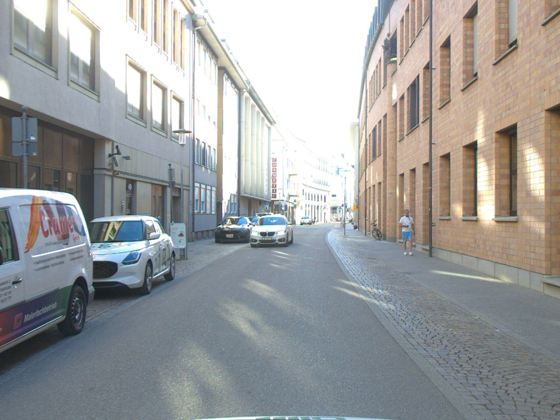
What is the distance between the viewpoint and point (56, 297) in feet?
21.3

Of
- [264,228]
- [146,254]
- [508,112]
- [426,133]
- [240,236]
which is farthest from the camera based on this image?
[240,236]

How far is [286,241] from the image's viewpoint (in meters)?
26.2

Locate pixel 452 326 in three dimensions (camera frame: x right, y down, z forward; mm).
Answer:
(2382, 1539, 7867)

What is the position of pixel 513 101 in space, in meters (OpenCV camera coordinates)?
(5.41, -2.39, 13.17)

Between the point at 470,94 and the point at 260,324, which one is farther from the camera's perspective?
the point at 470,94

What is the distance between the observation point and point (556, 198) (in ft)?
37.2

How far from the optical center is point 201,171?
3323cm

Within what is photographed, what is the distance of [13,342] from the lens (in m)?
5.44

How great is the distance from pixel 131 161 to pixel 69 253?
48.6 ft

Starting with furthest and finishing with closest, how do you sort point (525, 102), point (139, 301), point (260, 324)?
1. point (525, 102)
2. point (139, 301)
3. point (260, 324)

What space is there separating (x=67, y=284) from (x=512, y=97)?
35.4 ft

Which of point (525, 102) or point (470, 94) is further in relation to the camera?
point (470, 94)

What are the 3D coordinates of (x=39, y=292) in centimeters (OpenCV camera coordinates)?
(-260, 85, 606)

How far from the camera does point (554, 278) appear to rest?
10.9 metres

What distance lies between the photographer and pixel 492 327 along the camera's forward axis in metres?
7.94

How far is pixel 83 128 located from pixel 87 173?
1928 millimetres

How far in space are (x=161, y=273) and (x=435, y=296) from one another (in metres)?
5.64

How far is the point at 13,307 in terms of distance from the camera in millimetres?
5500

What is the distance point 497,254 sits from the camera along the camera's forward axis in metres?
14.4

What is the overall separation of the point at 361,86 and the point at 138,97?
3159 cm

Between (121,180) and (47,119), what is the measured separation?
5447 millimetres

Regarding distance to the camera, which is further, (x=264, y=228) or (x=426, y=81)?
(x=264, y=228)
